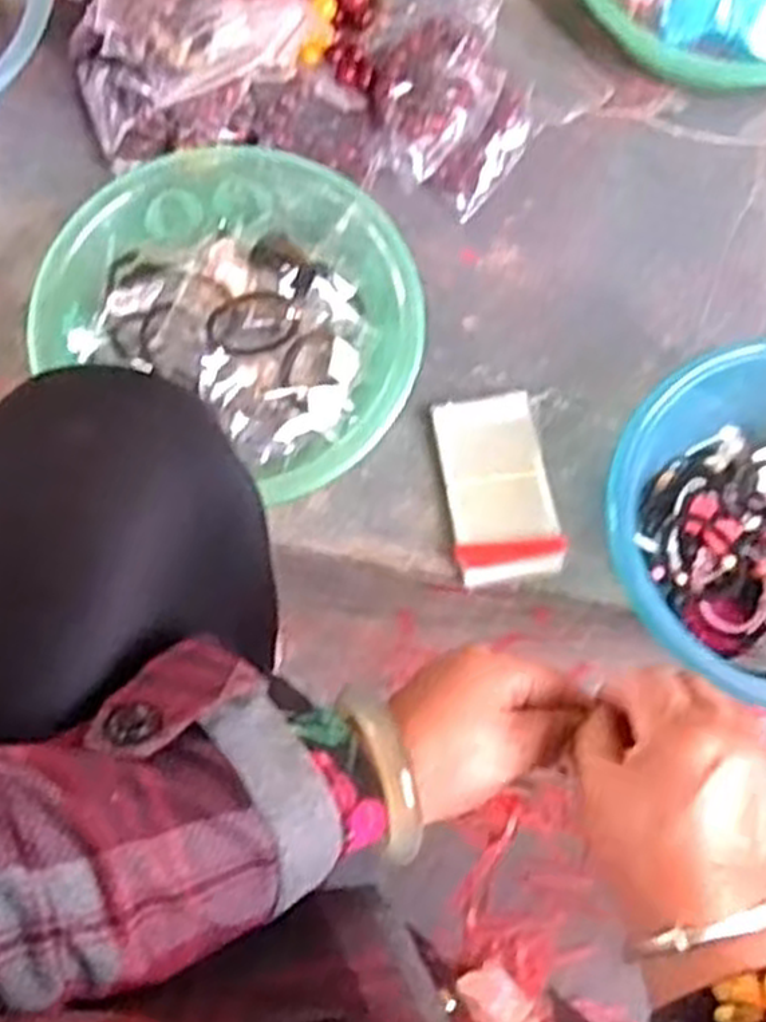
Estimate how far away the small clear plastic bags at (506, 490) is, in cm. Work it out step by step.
Edge pixels: (484, 397), (515, 581)
Physical size ≈ 12.4 cm
Apparent size = sqrt((515 - 484)^2 + (581 - 397)^2) = 187 px
Focal length ≈ 1020 px
Distance = focal length * physical size / apparent size = 1020 * 12.4 / 187 = 67.6 cm
